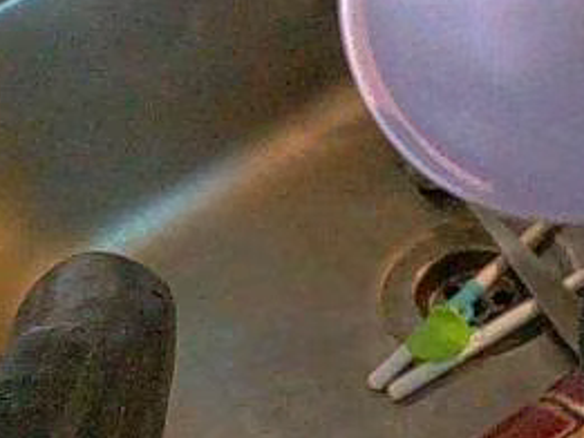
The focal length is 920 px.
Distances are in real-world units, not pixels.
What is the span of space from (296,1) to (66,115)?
125 millimetres

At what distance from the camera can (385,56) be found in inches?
11.87

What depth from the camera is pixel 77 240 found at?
1.416 feet

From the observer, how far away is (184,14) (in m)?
0.42

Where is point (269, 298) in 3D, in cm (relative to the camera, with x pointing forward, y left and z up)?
(42.6, 1.1, -3.8)

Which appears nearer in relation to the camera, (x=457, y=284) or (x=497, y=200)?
(x=497, y=200)

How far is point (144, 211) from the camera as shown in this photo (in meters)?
0.45

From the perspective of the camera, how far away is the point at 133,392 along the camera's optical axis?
83mm

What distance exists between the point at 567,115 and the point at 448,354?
0.373 feet

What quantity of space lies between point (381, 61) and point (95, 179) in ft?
0.60

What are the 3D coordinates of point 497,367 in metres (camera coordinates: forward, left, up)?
(0.365, -0.084, -0.061)

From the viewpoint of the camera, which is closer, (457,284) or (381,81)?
(381,81)

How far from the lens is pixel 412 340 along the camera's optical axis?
377 millimetres

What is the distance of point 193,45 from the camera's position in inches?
17.00

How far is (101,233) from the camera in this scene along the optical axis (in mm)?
440

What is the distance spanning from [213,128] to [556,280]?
0.18 meters

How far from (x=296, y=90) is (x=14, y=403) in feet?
1.34

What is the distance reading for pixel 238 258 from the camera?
0.45 m

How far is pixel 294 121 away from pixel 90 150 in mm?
110

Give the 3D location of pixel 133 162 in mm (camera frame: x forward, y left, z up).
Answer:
(441, 77, 27)
